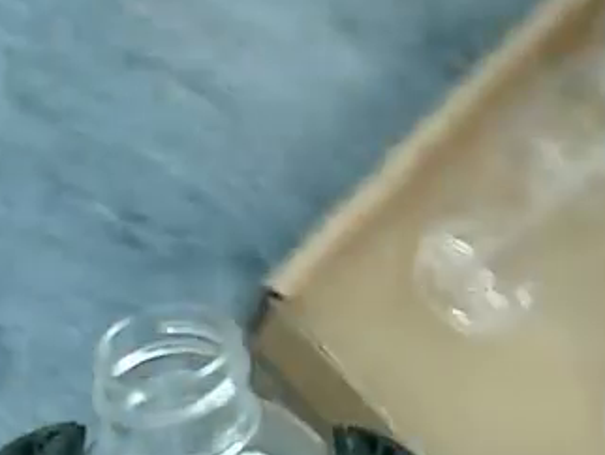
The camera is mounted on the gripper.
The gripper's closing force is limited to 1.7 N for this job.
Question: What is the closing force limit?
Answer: The closing force limit is 1.7 N.

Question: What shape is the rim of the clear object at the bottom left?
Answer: The rim is round.

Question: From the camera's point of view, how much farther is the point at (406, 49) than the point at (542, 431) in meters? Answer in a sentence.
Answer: I'd say 0.043 m.

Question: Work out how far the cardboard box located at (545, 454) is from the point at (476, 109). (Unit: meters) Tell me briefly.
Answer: Close to 0.097 m.

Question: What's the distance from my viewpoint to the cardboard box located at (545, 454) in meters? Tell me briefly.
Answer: Maybe 0.236 m.

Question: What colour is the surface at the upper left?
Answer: Greyish blue

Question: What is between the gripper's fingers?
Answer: A clear, ridged bottle neck

